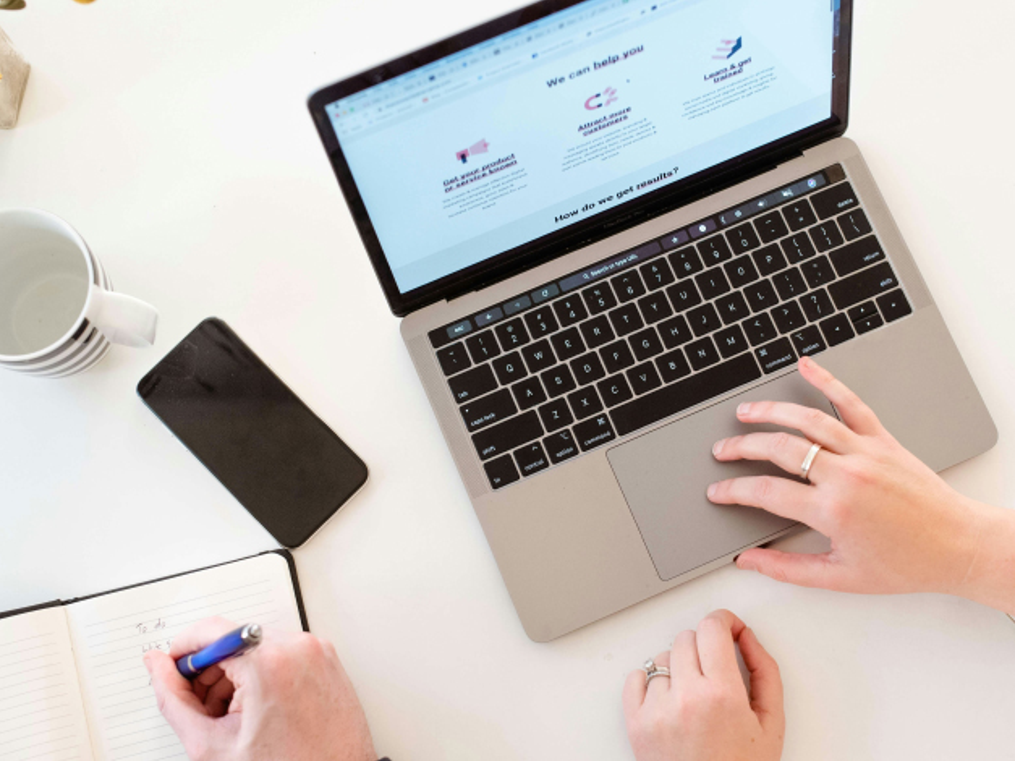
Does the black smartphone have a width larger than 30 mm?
Yes.
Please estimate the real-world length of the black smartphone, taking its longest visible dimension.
Approximately 138 mm.
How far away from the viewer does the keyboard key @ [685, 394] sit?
Approximately 635 mm.
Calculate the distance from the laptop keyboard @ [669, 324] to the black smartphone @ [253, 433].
Approximately 255 mm.
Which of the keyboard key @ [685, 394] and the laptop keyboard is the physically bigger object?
The laptop keyboard.
